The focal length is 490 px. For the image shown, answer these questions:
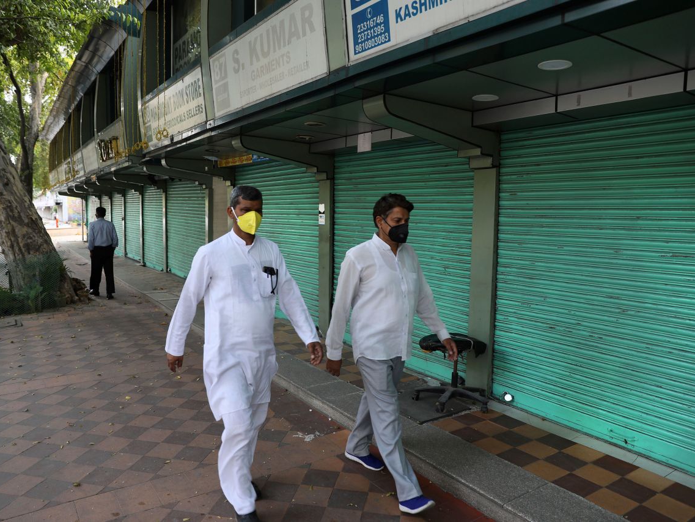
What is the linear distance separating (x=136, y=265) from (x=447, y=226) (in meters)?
14.5

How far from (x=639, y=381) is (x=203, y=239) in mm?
9927

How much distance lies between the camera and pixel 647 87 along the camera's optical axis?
336cm

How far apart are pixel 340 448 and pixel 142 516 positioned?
154cm

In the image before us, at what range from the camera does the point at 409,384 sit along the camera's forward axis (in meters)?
5.31

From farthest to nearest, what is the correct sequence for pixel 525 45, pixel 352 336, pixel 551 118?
1. pixel 551 118
2. pixel 352 336
3. pixel 525 45

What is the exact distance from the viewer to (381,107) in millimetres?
3987

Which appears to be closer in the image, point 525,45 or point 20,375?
point 525,45

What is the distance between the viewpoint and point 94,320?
856 centimetres

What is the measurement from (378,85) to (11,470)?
4.00 meters

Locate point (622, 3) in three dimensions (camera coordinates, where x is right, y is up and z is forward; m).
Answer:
(1.22, 1.14, 2.18)

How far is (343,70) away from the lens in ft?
13.3

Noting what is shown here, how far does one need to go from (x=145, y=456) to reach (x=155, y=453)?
8 cm

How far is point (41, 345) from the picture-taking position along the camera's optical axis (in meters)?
6.99

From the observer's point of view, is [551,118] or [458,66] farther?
[551,118]

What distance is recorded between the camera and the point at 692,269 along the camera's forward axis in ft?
11.4

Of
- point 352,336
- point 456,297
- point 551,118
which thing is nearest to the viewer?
point 352,336

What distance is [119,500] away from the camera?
125 inches

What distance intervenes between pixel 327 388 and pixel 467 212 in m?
2.33

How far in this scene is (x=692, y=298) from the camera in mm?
3475

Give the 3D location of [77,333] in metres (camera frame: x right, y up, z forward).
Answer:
(-4.28, -1.15, 7.66)

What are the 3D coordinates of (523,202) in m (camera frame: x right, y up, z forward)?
(1.63, 0.54, 4.54)

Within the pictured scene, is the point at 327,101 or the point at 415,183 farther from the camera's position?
the point at 415,183
